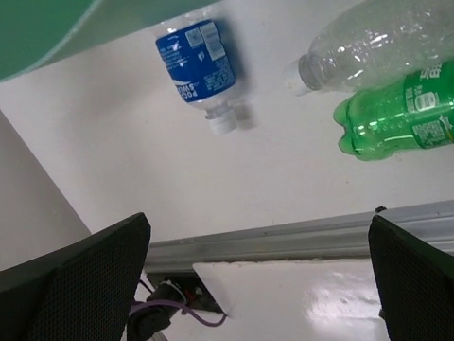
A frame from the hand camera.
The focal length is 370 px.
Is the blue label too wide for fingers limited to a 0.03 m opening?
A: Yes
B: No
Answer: A
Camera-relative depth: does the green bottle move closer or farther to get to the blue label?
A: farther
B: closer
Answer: A
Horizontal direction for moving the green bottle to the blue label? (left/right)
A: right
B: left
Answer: B
